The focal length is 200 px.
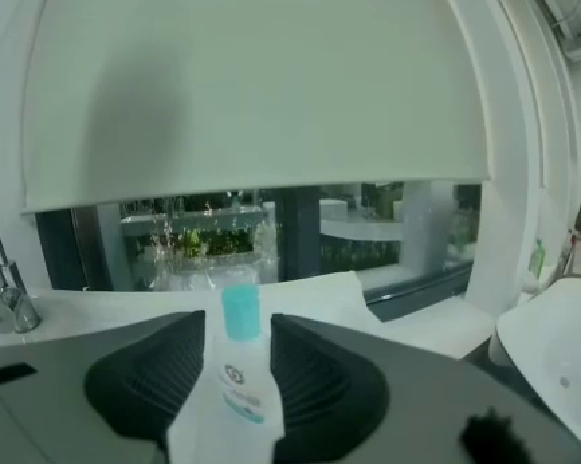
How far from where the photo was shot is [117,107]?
0.912 feet

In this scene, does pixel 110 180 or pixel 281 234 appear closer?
pixel 110 180

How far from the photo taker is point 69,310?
0.179 meters

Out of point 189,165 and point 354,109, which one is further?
point 354,109

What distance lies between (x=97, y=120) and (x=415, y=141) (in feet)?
2.594

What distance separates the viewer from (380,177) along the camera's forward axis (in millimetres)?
486

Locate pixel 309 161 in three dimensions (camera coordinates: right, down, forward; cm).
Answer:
(4.4, -15.0, 42.5)

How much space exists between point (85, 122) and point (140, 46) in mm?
220

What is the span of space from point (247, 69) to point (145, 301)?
0.475 m

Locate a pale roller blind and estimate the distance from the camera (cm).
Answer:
(250, 42), 32.6 cm

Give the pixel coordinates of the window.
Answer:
[211, 223]

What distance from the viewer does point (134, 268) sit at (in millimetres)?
787

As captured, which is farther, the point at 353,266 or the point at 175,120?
the point at 353,266

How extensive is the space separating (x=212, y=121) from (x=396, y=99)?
46.8 centimetres

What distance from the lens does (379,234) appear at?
1215mm

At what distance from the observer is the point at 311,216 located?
51.4cm

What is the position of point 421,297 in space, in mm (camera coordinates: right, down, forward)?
(598, 294, 863)

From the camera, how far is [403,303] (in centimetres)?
84.2

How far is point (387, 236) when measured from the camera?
4.062 ft
